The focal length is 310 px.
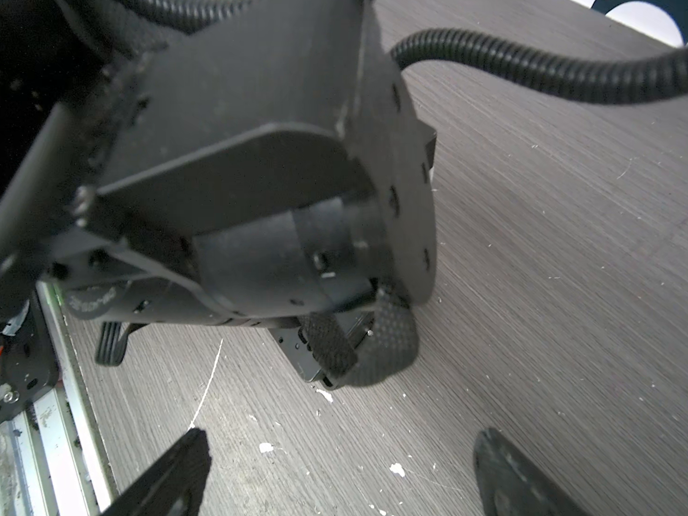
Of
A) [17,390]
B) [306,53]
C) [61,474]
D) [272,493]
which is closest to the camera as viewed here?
[306,53]

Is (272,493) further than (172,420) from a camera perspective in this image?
No

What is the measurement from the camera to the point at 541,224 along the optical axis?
0.299 meters

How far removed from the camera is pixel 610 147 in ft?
1.062

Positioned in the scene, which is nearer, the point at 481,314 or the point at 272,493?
the point at 272,493

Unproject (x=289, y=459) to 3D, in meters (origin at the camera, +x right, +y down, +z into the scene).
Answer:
(-0.043, 0.149, 0.245)

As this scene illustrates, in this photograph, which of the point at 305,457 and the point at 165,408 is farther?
the point at 165,408

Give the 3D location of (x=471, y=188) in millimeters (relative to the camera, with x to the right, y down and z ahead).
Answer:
(131, -67, 324)

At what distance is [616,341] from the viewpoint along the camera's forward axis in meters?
0.251

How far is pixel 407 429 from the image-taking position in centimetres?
24.3

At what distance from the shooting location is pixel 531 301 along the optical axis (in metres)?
0.271

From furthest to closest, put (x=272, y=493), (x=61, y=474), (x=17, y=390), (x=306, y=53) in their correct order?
1. (x=17, y=390)
2. (x=61, y=474)
3. (x=272, y=493)
4. (x=306, y=53)

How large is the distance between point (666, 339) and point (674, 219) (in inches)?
4.28

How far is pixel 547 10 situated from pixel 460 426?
0.496m

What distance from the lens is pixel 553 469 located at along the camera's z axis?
0.727ft

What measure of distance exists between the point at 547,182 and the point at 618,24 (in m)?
0.253

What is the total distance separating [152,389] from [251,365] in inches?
3.68

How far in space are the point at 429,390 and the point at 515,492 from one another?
186 mm

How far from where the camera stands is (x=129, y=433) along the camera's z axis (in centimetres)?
26.9

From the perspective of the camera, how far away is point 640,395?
234 millimetres

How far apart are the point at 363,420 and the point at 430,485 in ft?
0.207

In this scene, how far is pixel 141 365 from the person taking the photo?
0.960ft

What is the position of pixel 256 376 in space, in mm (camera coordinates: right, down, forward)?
(-78, 98, 275)
